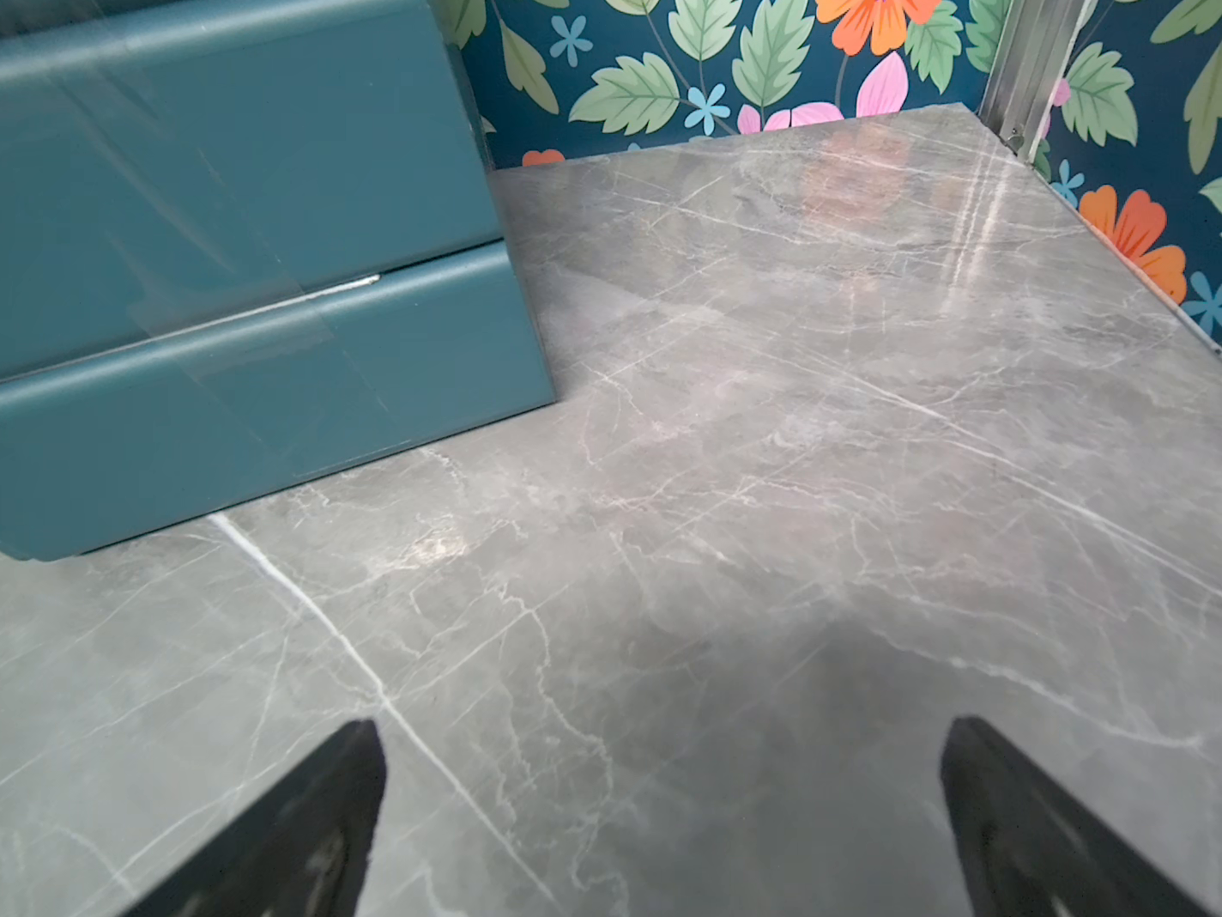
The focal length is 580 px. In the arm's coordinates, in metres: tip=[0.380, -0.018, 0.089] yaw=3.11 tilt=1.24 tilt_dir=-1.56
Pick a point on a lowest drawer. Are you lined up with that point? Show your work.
Lowest drawer: at (73, 191)
Where the gripper would land if it went straight down: (671, 857)
Offset right in the picture ≈ -0.144 m
Offset up in the picture ≈ 0.113 m
Picture right, in the arm's axes = (cos(yaw), sin(yaw)) = (cos(3.11), sin(3.11)) = (-1.000, 0.032)
Picture up, in the arm's axes = (-sin(yaw), cos(yaw)) = (-0.032, -1.000)
Move = offset right * picture right + offset up * picture up = -0.144 * (-1.000, 0.032) + 0.113 * (-0.032, -1.000) = (0.140, -0.118) m
Goal = tip + move = (0.380, -0.018) + (0.140, -0.118) = (0.520, -0.136) m
Length of the move = sqrt(0.140^2 + (-0.118)^2) = 0.183 m
Lined up (within 0.02 m)? 0.183 >= 0.02, so no
